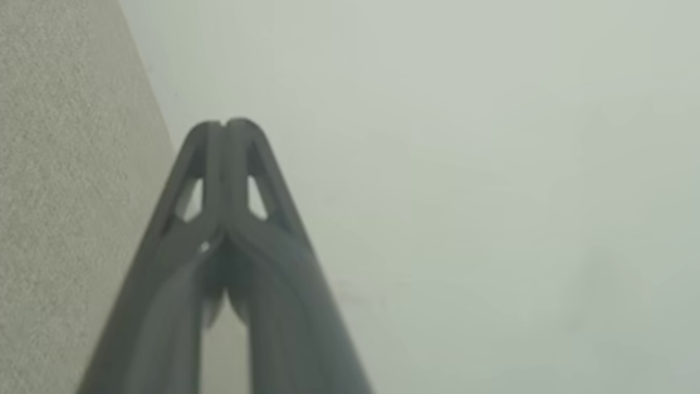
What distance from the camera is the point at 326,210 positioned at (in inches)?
32.57

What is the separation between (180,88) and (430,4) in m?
0.286

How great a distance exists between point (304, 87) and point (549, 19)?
0.265 metres

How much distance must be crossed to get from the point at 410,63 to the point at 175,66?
258mm

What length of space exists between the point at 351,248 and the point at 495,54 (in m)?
0.336

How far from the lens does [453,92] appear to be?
2.336ft

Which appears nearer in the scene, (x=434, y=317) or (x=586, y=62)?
(x=586, y=62)

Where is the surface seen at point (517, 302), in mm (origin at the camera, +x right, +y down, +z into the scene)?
(235, 146, 974)

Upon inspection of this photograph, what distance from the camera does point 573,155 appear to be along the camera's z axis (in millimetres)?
789

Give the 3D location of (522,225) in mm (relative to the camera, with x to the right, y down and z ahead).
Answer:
(220, 32, 869)

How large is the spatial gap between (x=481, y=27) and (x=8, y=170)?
0.530 meters

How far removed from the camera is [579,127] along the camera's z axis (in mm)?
759

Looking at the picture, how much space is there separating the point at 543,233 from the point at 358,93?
0.340m

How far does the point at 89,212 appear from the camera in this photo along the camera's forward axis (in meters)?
0.304

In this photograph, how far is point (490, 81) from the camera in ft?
2.310

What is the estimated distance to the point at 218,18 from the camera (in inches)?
24.16

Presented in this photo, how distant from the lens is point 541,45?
0.678 m

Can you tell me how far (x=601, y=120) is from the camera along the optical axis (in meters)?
0.752

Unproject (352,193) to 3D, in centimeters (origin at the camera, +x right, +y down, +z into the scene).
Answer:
(0.1, -0.8, 80.8)
